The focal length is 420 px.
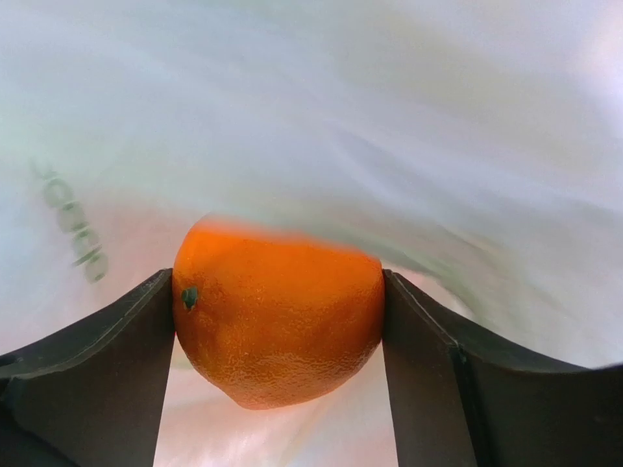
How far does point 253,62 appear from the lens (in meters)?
0.184

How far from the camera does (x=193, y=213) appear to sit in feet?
0.698

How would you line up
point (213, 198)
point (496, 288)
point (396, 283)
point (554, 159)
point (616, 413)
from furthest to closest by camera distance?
point (496, 288)
point (554, 159)
point (213, 198)
point (396, 283)
point (616, 413)

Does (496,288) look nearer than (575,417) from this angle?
No

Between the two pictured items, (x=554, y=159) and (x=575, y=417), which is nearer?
(x=575, y=417)

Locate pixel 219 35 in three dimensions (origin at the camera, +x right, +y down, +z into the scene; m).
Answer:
(-0.040, -0.084, 0.175)

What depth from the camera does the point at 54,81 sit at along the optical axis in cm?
16.7

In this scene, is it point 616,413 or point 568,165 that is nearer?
point 616,413

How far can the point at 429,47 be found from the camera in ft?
0.656

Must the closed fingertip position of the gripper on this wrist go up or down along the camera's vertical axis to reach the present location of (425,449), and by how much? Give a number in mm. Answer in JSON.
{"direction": "down", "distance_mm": 33}

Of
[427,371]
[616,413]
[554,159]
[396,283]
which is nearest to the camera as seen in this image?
[616,413]

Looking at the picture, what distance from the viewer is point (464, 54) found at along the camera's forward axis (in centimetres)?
20.5

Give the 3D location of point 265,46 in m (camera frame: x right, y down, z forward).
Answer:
(-0.021, -0.082, 0.182)

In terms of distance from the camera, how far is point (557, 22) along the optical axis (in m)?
0.208

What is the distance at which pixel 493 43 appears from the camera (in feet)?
0.677

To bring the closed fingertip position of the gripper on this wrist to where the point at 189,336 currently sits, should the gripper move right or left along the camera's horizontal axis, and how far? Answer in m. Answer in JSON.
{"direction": "left", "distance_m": 0.023}

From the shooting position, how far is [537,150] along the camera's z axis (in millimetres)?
243

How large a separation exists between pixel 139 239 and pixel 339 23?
14.3cm

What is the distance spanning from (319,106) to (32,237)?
0.515 ft

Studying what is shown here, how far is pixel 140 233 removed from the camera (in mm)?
211

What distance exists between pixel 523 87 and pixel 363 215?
10.3cm

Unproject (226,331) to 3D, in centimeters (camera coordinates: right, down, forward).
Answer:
(-2.5, 2.8, 11.8)

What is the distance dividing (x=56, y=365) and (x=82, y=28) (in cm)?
15.0

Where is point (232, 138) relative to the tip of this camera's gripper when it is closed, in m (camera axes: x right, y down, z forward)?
(-0.024, -0.062, 0.048)

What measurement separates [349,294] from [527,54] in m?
0.168

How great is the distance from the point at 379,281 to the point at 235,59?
0.117 metres

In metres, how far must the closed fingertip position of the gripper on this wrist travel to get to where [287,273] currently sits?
0.031
